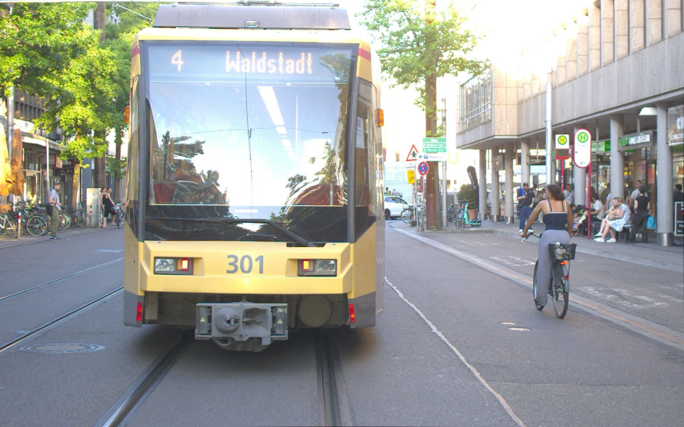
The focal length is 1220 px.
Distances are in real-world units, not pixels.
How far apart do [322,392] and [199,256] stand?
153cm

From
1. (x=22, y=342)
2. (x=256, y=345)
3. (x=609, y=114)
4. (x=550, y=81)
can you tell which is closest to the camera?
(x=256, y=345)

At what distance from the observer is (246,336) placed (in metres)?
9.62

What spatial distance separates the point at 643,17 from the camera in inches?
1337

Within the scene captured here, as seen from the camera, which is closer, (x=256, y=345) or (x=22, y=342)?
(x=256, y=345)

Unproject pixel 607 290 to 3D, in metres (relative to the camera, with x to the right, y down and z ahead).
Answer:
(4.46, 1.36, 20.35)

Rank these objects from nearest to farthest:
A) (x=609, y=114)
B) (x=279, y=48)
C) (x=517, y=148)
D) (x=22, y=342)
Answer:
1. (x=279, y=48)
2. (x=22, y=342)
3. (x=609, y=114)
4. (x=517, y=148)

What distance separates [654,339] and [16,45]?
24.9 metres

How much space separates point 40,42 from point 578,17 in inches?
729

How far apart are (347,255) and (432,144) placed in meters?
39.8

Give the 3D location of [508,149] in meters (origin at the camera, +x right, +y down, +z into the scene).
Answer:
(8.55, -3.02, 61.85)

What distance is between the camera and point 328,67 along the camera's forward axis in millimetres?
10698

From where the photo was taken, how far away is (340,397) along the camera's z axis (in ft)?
31.0

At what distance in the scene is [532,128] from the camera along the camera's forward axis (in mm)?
51892

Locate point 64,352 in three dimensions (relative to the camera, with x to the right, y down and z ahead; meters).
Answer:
(-2.63, 1.36, 11.65)

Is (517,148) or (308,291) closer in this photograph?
(308,291)

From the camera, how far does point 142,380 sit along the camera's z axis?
33.1ft

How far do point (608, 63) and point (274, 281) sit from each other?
3097 cm

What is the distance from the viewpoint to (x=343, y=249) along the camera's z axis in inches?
403

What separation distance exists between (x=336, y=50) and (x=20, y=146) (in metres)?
35.0

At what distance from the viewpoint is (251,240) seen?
1012 centimetres

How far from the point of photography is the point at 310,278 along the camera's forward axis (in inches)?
396

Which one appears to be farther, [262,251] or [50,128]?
[50,128]
